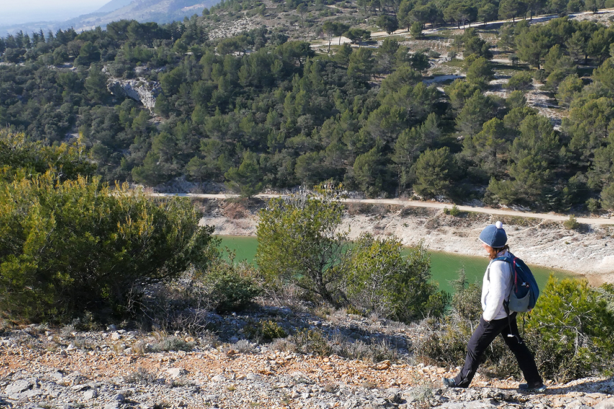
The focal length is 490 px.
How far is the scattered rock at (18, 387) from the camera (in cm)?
597.7
